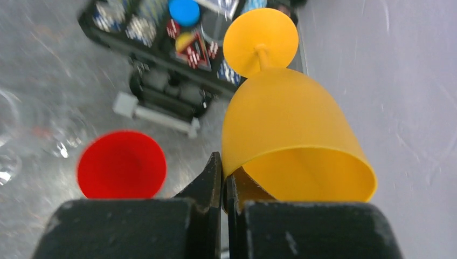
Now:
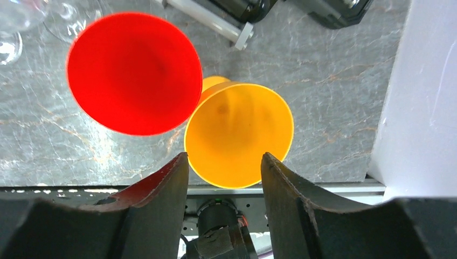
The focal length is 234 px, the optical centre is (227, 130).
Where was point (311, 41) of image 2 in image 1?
hidden
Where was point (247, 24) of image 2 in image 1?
[194, 119]
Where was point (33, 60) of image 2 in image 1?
[28, 175]
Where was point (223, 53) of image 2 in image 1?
[182, 143]
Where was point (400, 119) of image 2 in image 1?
hidden
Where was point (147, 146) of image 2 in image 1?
hidden
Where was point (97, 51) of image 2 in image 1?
[91, 155]
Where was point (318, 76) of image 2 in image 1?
hidden
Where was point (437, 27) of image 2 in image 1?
hidden
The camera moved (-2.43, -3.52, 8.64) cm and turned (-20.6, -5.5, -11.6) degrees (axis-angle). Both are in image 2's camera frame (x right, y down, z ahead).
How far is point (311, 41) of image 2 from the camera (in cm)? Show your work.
Same point in image 1: hidden, so can't triangulate
Depth ≈ 32.9 cm
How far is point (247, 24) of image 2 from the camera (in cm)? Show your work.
Same point in image 1: (194, 119)
Lens distortion: small
Without the rotation = (194, 119) rotated by (20.6, 5.5, 11.6) degrees = (227, 25)
Parallax in x = 227 - 247 = -20 px
Pixels from centre = 227 - 227 = 0 px
Depth = (focal length * move right - pixels from centre * move ahead) / parallax = (234 * (-2.43) - 0 * 8.64) / (-20) = (-568.62 - 0) / (-20) = -568.62 / (-20) = 28.4 cm
